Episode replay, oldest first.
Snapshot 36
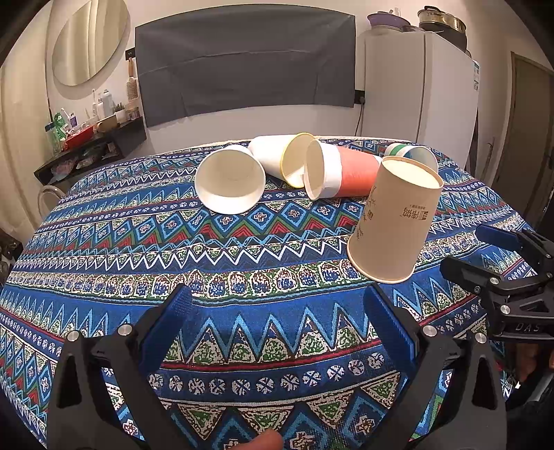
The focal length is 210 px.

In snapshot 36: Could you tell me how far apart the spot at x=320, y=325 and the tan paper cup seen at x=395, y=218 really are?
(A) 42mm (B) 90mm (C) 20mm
(B) 90mm
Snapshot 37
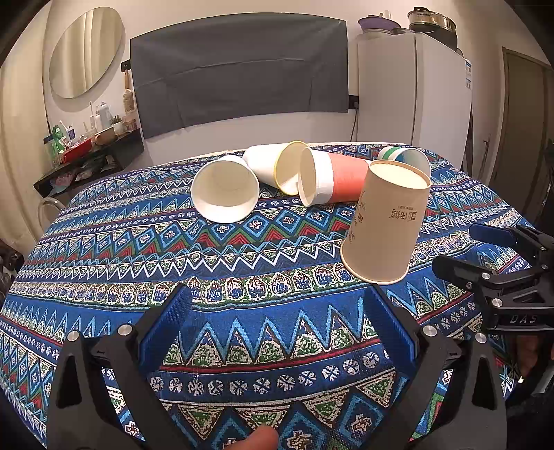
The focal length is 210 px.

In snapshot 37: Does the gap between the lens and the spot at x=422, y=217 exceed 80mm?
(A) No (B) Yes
(B) Yes
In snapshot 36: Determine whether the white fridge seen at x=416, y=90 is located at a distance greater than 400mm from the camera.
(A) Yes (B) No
(A) Yes
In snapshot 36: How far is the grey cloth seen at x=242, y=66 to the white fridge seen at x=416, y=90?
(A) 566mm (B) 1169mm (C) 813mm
(C) 813mm
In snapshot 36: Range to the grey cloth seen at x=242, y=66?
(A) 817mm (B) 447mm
(A) 817mm
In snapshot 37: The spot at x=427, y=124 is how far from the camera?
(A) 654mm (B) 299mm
(A) 654mm
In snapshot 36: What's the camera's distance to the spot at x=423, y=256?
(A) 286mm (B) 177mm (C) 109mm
(B) 177mm
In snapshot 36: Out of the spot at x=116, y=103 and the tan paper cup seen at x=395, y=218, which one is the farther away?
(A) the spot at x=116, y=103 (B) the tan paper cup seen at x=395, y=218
(A) the spot at x=116, y=103
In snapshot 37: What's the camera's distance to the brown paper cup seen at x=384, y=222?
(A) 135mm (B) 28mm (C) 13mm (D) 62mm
(A) 135mm
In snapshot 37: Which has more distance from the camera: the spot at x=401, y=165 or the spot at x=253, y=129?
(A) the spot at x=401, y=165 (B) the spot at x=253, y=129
(B) the spot at x=253, y=129
